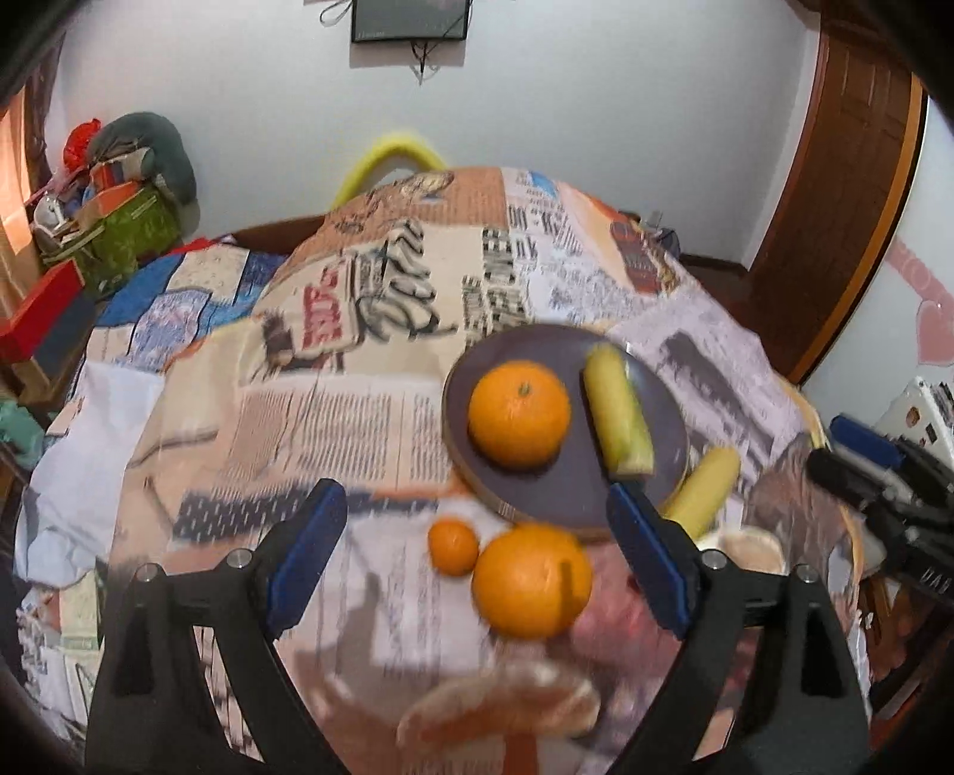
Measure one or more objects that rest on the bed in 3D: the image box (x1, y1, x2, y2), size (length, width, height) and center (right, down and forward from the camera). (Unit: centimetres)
small orange fruit: [428, 517, 479, 576], [2.8, 2.6, 2.4], [-1.3, 8.9, 18.6] cm

